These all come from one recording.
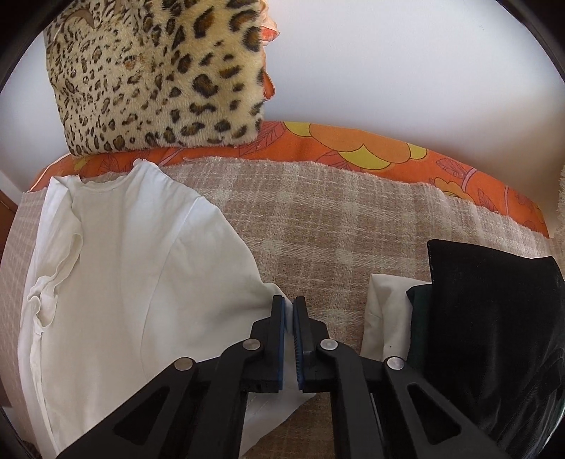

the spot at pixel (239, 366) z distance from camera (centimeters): 7
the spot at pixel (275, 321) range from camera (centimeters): 9
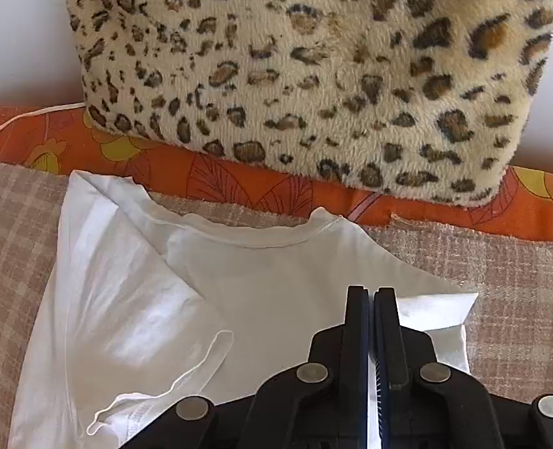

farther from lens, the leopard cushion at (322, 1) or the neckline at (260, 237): neckline
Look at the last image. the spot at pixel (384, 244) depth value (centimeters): 23
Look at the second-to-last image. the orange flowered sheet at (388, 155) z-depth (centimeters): 18
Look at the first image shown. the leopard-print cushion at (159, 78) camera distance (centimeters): 13
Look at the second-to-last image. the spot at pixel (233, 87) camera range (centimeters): 14
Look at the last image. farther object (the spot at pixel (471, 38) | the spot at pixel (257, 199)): spot at pixel (257, 199)
